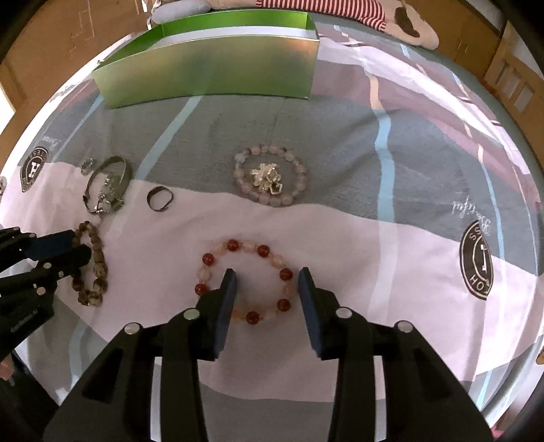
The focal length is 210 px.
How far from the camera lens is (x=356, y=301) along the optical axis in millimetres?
116

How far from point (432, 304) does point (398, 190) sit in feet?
0.32

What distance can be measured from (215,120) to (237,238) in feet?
0.39

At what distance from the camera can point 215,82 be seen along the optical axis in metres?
0.18

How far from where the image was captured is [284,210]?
5.54 inches

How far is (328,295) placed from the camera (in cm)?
9.1

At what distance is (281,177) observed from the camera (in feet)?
0.49

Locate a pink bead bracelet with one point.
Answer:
(270, 176)

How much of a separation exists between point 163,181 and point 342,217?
13.9 centimetres

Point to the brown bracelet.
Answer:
[98, 261]

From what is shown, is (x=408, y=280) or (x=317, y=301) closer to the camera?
(x=317, y=301)

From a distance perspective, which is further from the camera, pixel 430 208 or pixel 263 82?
pixel 263 82

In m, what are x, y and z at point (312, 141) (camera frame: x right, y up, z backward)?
(0.037, 0.068, -0.167)

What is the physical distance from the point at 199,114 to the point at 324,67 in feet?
0.64

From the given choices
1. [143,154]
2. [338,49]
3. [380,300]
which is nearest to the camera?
[380,300]

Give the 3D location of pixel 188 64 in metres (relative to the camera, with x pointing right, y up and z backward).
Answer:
(-0.082, 0.159, -0.156)

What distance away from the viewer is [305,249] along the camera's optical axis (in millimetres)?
130

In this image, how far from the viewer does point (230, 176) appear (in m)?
0.15

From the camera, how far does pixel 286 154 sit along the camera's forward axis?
0.16 meters
